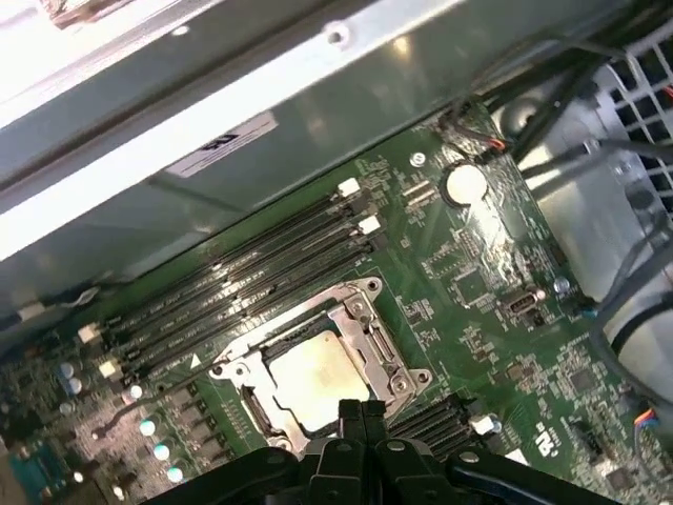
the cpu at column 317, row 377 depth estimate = 214 millimetres
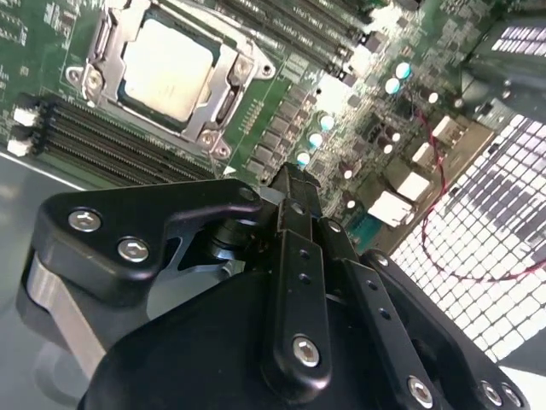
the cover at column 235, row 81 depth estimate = 191 millimetres
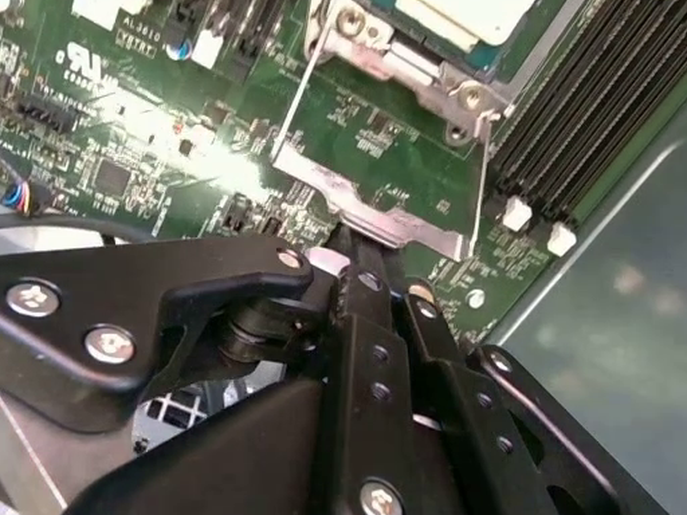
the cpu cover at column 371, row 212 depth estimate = 175 millimetres
